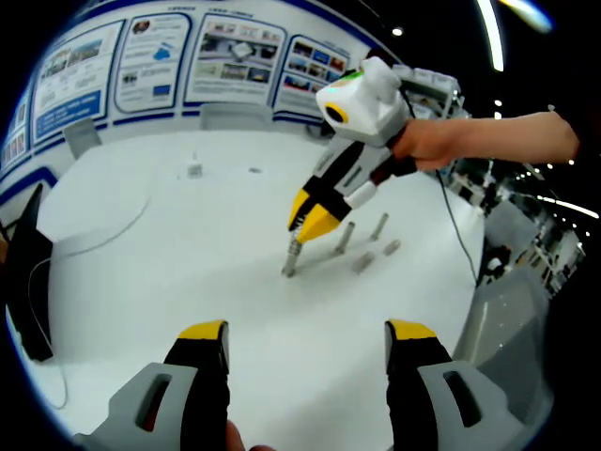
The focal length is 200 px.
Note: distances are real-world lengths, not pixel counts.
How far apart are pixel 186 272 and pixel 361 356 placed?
23.6 centimetres

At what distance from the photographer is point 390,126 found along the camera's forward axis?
0.507ft

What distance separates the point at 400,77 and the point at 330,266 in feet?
9.007

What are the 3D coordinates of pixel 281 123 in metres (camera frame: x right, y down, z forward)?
(-0.278, -1.318, 2.212)

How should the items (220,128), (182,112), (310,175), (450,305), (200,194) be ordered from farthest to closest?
(182,112) > (220,128) > (310,175) > (200,194) > (450,305)

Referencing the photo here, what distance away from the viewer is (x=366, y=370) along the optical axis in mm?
173

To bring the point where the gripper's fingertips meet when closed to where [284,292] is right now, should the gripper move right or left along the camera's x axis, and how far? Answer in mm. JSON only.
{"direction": "left", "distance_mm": 28}

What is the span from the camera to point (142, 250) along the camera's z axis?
218mm

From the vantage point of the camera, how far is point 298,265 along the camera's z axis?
0.284 meters

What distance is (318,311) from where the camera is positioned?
9.01 inches

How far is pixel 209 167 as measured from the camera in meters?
0.475

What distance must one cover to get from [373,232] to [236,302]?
11.58 inches

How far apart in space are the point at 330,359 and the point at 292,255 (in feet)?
0.426

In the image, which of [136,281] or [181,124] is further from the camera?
[181,124]

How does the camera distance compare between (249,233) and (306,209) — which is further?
(249,233)

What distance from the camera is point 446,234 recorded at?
53.3cm

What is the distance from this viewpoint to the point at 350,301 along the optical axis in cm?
25.3

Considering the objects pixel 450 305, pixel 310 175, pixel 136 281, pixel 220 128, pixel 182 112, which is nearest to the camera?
pixel 136 281

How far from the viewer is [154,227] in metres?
0.258

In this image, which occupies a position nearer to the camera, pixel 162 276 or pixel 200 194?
pixel 162 276

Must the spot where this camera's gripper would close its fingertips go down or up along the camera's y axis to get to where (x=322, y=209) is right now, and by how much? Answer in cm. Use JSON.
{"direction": "up", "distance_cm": 7.9}

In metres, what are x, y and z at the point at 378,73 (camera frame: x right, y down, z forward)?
(0.062, -0.130, 0.119)

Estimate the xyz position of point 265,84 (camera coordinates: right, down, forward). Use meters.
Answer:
(-0.425, -1.614, 1.748)

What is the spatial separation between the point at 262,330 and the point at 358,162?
20.1cm

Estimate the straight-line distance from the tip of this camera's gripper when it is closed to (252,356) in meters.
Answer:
0.099

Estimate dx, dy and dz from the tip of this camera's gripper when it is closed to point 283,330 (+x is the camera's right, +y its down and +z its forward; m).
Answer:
(-0.026, 0.051, 0.082)

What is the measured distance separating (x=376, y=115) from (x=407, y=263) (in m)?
0.300
